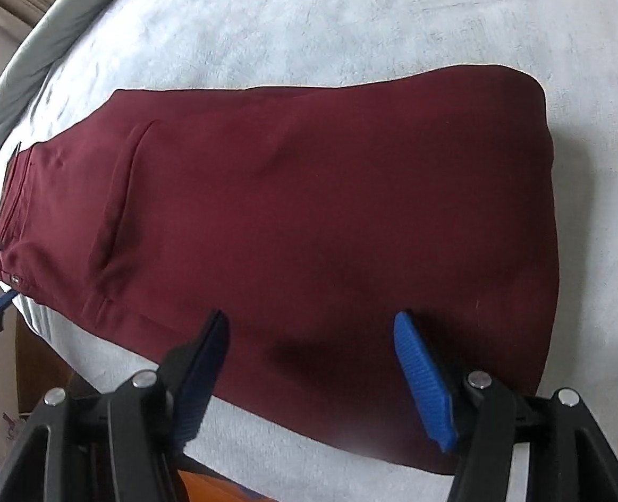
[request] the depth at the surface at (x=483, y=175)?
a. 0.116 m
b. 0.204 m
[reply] a
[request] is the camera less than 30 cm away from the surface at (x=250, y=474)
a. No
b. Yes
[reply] b
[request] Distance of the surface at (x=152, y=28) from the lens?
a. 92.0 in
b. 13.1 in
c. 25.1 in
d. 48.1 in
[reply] b
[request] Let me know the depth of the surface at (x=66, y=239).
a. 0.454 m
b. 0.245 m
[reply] b
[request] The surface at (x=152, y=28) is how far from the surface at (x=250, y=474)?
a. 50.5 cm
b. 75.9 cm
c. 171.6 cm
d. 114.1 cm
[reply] a
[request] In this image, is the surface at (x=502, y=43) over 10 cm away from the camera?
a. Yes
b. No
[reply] a
